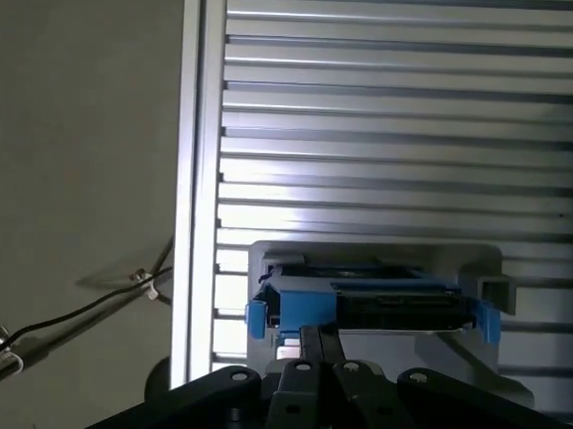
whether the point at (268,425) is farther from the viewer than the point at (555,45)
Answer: nope
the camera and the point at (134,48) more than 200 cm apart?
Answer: nope
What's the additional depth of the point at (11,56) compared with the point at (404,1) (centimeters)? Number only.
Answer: 84.6
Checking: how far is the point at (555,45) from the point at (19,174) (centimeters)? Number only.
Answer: 134.0
